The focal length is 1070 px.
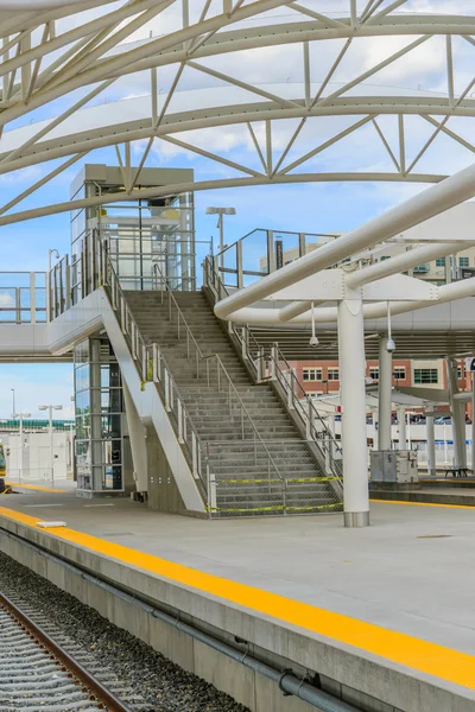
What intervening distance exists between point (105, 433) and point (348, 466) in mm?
16862

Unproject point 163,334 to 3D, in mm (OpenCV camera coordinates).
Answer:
(-1998, -591, 28797)

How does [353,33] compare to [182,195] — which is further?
[182,195]

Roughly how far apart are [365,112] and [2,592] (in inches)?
526

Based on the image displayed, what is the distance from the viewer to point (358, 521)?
17.4m

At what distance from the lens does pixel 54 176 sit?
2588 centimetres

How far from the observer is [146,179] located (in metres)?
35.1

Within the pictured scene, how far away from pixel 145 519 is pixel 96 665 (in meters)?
9.63

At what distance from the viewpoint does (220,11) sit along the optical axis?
24.2 m

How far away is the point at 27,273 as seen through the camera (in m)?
42.7

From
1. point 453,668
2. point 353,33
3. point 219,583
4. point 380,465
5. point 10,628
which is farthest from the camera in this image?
point 380,465

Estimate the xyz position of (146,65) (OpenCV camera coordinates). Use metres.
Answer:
(-1.66, -5.29, 19.50)

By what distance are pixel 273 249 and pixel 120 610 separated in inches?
710

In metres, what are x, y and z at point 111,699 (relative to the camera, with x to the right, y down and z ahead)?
(-1.09, 2.96, 9.21)

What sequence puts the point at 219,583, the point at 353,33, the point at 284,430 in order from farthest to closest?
the point at 284,430, the point at 353,33, the point at 219,583

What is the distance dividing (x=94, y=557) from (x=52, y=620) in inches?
67.2

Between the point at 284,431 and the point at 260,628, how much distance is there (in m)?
16.0

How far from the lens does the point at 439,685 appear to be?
5.94 m

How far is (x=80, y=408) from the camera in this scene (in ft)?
116

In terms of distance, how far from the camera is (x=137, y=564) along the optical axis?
1238 centimetres

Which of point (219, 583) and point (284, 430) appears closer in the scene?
point (219, 583)

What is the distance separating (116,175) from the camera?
34562mm

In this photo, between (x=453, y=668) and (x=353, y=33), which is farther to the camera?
(x=353, y=33)
